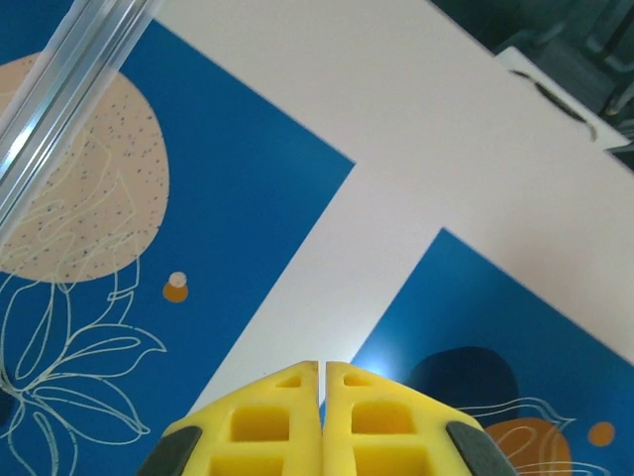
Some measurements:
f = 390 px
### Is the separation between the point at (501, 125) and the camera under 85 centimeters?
yep

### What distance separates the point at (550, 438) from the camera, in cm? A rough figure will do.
49 centimeters

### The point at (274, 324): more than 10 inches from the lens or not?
yep

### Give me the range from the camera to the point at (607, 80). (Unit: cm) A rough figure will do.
229 centimeters

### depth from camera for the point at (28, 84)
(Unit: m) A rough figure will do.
0.34 meters

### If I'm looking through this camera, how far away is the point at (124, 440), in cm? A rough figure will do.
43 centimeters

